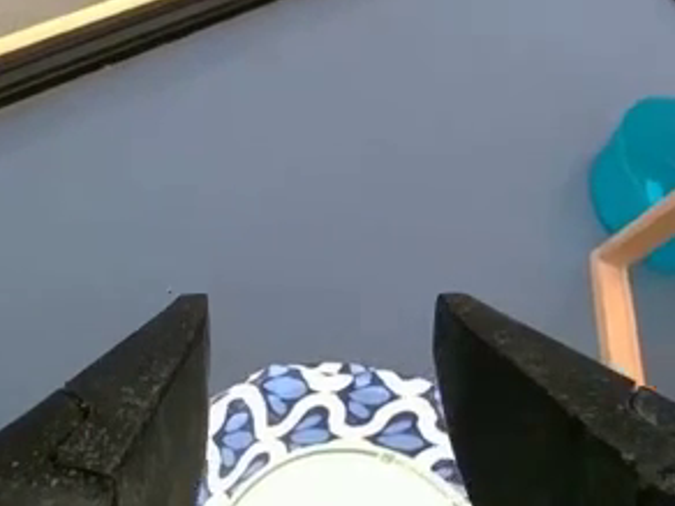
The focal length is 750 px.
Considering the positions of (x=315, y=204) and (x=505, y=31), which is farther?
(x=505, y=31)

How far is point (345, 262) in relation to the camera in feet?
1.396

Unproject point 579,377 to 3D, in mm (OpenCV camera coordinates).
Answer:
(25, 13, 82)

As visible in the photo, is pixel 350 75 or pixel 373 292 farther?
pixel 350 75

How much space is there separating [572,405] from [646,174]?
19.95 inches

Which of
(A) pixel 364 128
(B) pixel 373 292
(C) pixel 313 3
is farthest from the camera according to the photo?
(C) pixel 313 3

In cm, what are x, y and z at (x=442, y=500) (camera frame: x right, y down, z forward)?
(4.4, 10.7, 34.1)

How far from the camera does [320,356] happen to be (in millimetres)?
393

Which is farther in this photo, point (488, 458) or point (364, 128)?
point (364, 128)

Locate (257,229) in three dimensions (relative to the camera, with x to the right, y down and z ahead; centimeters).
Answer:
(-4.5, -1.3, 41.7)

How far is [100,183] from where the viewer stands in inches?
15.60

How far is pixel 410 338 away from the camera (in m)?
0.417

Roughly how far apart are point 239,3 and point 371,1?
10.5cm

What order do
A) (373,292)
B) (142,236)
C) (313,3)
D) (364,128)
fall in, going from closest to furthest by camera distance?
(142,236) → (373,292) → (364,128) → (313,3)

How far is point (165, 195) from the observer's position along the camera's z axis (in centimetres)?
40.6

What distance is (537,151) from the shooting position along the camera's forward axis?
0.518m

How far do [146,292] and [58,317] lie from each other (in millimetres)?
45

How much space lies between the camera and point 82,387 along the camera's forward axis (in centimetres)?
7.4

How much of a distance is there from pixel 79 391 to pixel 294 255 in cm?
34.4

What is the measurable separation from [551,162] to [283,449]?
0.975ft

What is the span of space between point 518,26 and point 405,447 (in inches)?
14.49

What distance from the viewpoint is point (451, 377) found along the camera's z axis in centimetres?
10.2

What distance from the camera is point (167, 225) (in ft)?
1.307
